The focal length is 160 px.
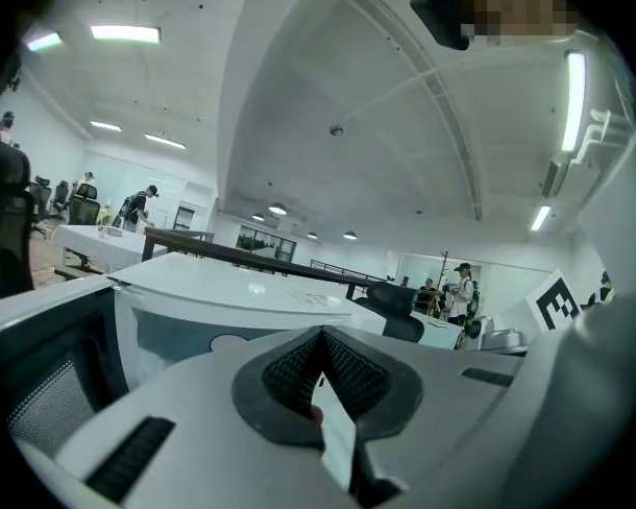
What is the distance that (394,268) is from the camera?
498.3 centimetres

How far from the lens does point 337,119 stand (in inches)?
74.11

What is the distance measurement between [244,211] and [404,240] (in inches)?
209.85

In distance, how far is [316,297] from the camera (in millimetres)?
325

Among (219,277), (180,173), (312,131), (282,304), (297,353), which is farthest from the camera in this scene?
(180,173)

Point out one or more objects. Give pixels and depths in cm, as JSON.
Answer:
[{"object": "microwave", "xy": [243, 301], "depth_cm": 18.9}]

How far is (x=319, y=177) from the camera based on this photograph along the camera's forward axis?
3.40 meters

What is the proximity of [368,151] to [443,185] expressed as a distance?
72.50 inches

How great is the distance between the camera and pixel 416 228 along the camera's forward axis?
439.4 centimetres

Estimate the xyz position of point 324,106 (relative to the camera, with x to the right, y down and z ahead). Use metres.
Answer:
(0.097, -2.053, 1.706)

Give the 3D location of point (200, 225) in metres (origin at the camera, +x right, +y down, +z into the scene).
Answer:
(-3.131, -0.757, 3.608)

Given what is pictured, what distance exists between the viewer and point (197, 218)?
3545 mm

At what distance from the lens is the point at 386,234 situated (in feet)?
16.12

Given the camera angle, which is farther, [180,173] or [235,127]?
[180,173]

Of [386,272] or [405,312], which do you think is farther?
[386,272]

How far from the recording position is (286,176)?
3.52 metres

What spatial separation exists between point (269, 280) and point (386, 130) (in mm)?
2713

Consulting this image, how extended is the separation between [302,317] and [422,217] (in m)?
5.08
